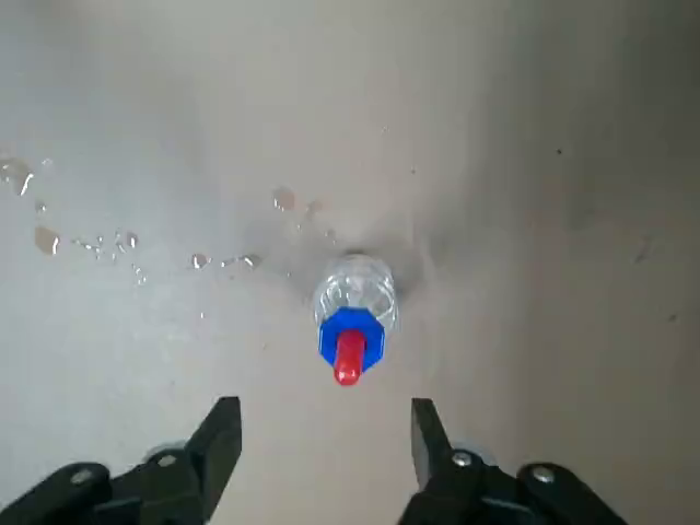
From the viewpoint of this photo, the dropper bottle located at (353, 305) is 24.4 cm away.
Looking through the wrist camera, the vertical separation between the gripper's forward line and the dropper bottle located at (353, 305) is 2.0 cm up.
Compared with the fingertips, the dropper bottle located at (353, 305) sits off to the side by 1.0 cm right.
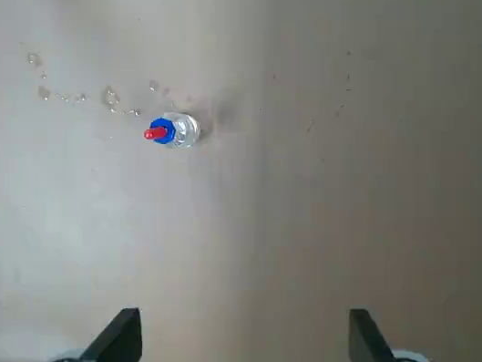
From the viewpoint of this photo, the bottle located at (171, 132) is 49.1 cm away.
Looking through the wrist camera, the vertical separation between the gripper's forward line and the bottle located at (171, 132) is 9.4 cm up.
Compared with the fingertips, the bottle located at (171, 132) sits off to the side by 12.6 cm left.
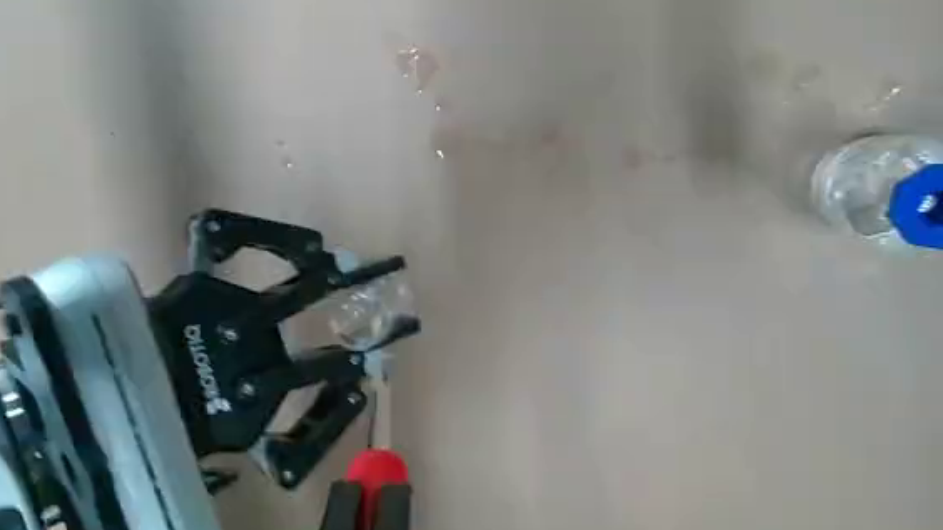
From the viewpoint of this photo, the red dropper bulb located at (375, 468) is 15.4 cm away.
Looking through the wrist camera, the vertical separation between the gripper's forward line and the red dropper bulb located at (375, 468) is 1.2 cm up.
